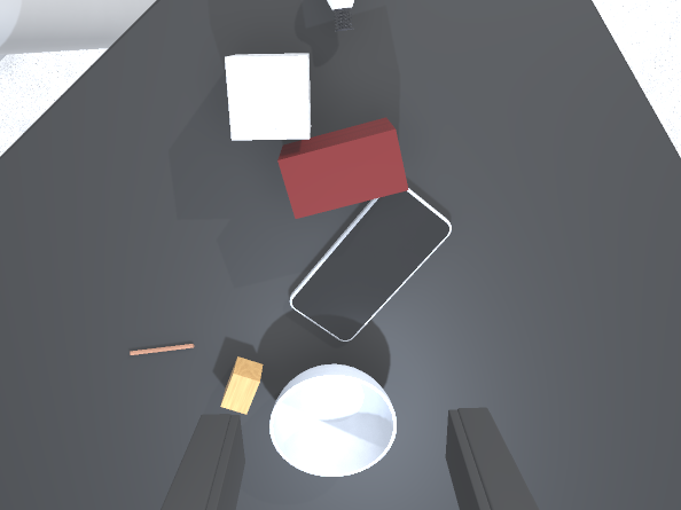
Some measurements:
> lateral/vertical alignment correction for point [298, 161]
26 mm to the left / 16 mm up
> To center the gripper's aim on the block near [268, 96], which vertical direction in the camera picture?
Up
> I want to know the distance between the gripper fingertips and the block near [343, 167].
256 mm
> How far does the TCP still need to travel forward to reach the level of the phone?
304 mm
